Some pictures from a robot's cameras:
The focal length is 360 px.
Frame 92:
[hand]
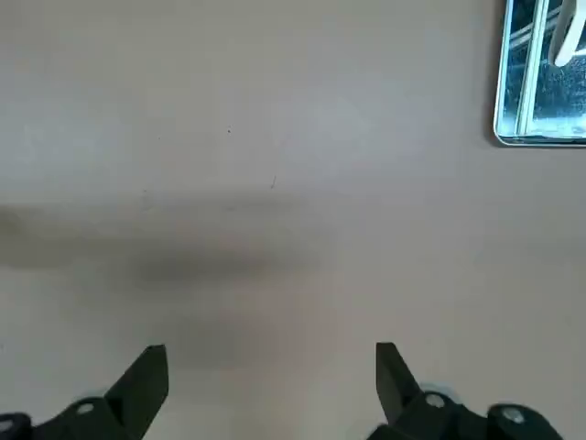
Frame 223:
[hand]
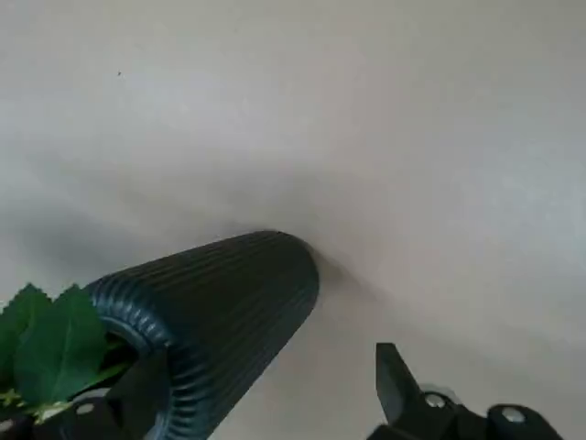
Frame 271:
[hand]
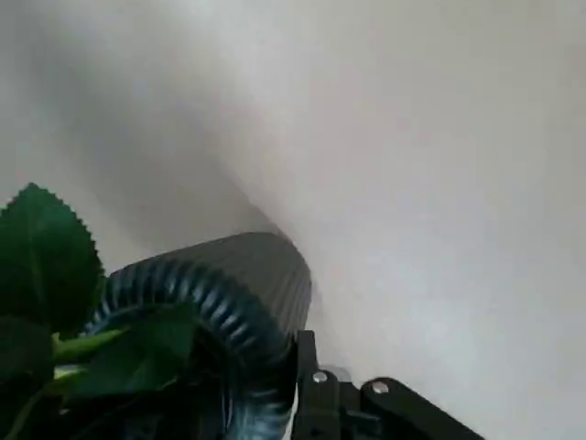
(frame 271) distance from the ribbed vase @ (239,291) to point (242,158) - 8.1 inches
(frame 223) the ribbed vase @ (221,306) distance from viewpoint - 7.0 inches
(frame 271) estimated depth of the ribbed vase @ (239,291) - 5.0 inches
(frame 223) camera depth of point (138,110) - 14.3 inches
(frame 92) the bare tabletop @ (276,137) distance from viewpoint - 20.2 inches
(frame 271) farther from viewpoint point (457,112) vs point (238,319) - point (457,112)
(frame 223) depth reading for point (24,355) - 5.1 inches
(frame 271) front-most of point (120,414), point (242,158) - point (120,414)
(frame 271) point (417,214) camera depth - 12.6 inches
